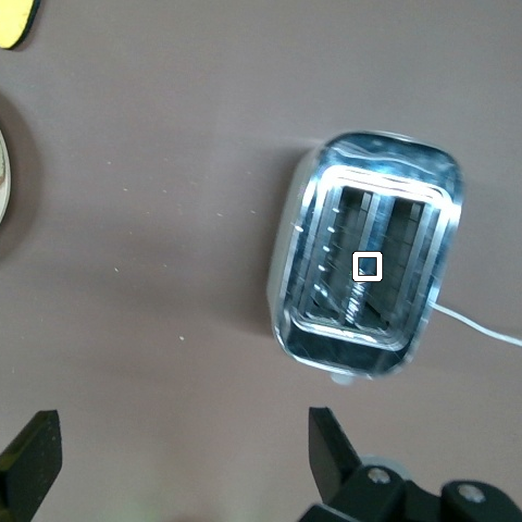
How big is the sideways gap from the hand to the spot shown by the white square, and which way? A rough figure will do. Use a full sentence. The left-right offset of the spot shown by the white square with respect to the end effector is 0.17 m to the right.
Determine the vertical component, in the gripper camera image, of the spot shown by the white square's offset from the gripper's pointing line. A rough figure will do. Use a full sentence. According to the wrist camera, the spot shown by the white square sits relative to the claw's center line at 0.03 m up.
